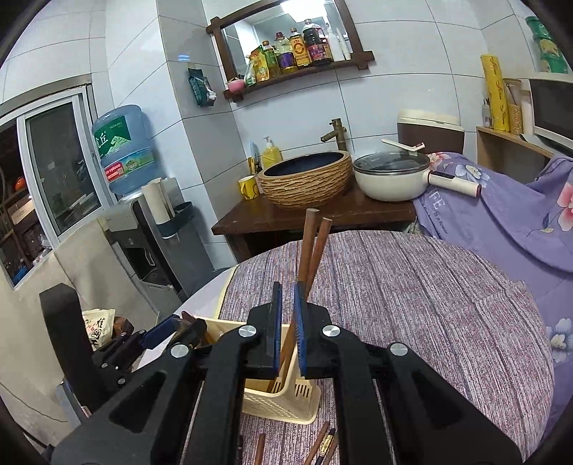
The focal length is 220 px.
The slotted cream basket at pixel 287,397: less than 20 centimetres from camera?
yes
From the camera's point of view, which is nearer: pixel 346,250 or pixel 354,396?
pixel 354,396
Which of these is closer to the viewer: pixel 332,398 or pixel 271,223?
pixel 332,398
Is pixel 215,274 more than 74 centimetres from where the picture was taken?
yes
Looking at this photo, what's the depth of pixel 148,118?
78.8 centimetres
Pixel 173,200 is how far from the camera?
91.3 centimetres
